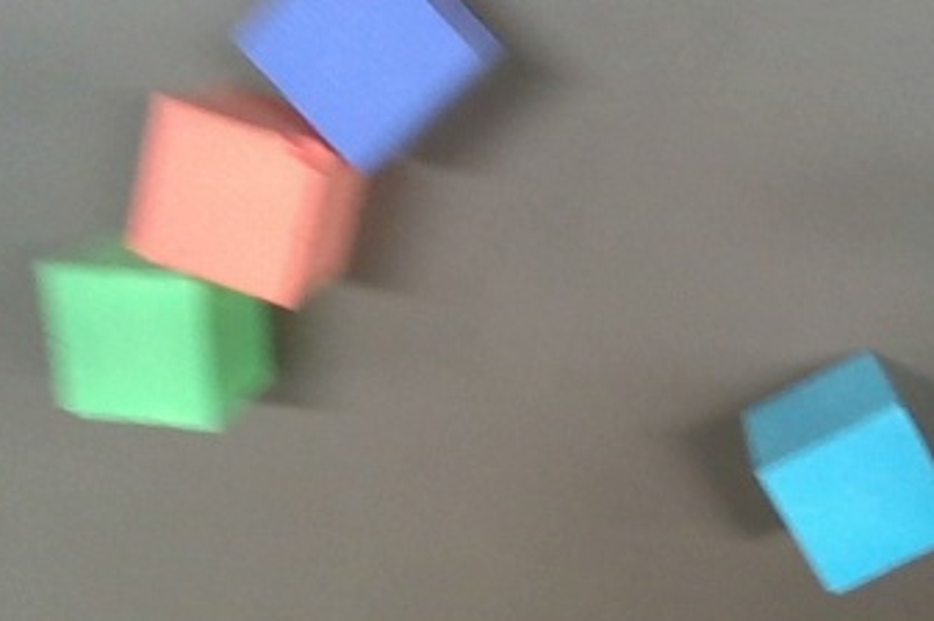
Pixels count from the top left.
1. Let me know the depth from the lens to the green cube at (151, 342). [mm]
~403 mm
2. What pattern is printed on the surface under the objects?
No pattern; it's plain grey.
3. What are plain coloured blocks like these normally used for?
They are normally used for stacking, building or sorting by colour.
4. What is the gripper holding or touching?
Nothing visible; no gripper is in view.
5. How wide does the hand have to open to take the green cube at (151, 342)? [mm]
~89 mm
